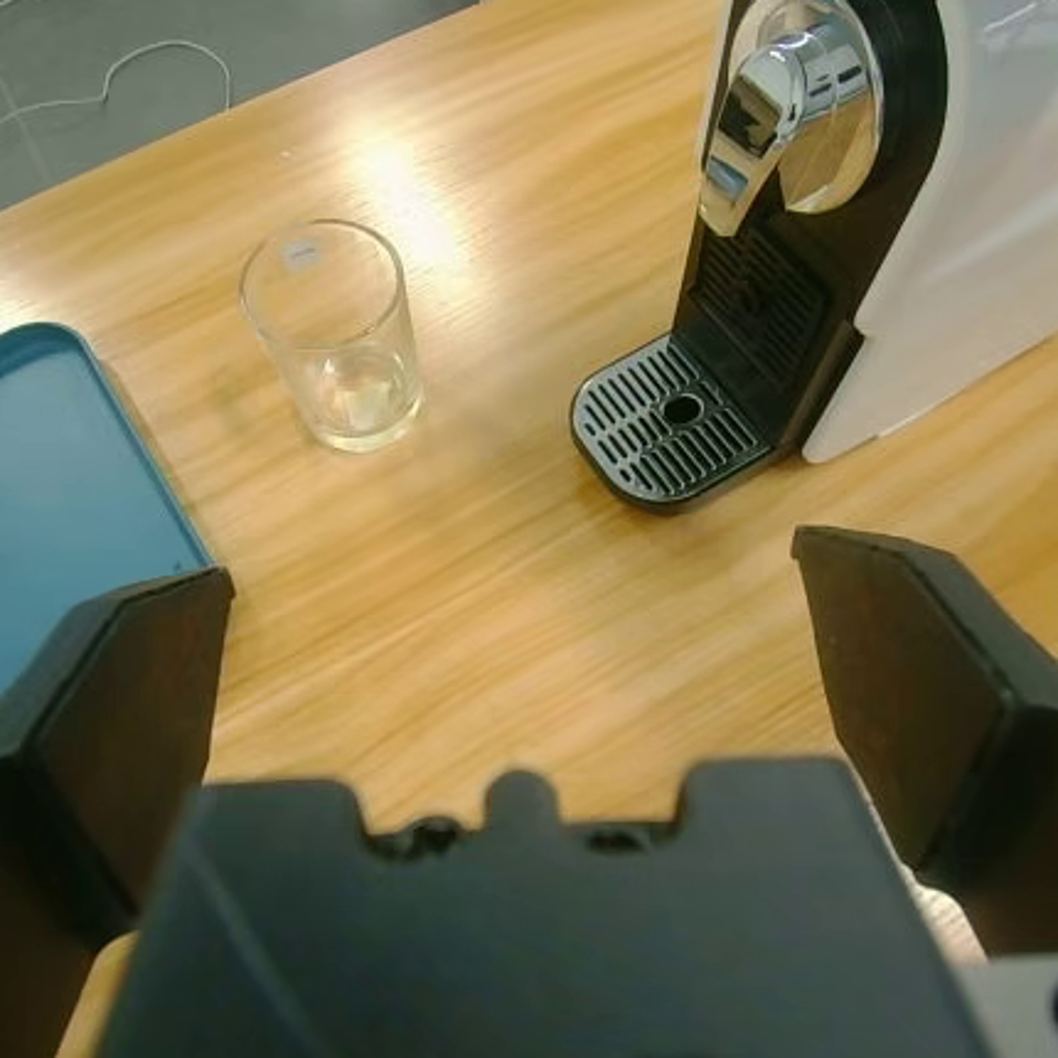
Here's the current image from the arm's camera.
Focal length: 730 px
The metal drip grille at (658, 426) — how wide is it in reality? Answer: My estimate is 7.4 cm.
